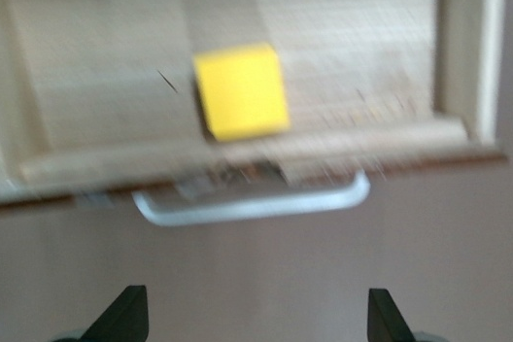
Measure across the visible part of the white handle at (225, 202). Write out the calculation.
Actual size ≈ 16.8 cm
Edges: (139, 210), (368, 189)
Apparent size = √((368 - 139)² + (210 - 189)²) = 230 px
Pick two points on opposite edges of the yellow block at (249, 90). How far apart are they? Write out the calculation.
Actual size ≈ 5.3 cm
Edges: (201, 99), (283, 85)
Apparent size = √((283 - 201)² + (99 - 85)²) = 83 px
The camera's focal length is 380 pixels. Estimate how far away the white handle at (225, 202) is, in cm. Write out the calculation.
Distance = focal length · actual size / apparent size = 380 · 16.8 / 230 = 27.8 cm
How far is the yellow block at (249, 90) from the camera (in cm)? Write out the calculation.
Distance = focal length · actual size / apparent size = 380 · 5.3 / 83 = 24.3 cm
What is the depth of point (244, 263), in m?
0.44
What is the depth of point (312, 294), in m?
0.46
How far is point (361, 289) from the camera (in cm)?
46.2
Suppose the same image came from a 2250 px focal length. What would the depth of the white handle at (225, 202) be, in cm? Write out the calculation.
Distance = focal length · actual size / apparent size = 2250 · 16.8 / 230 = 164.3 cm
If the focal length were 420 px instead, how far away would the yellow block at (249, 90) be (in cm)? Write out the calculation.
Distance = focal length · actual size / apparent size = 420 · 5.3 / 83 = 26.8 cm
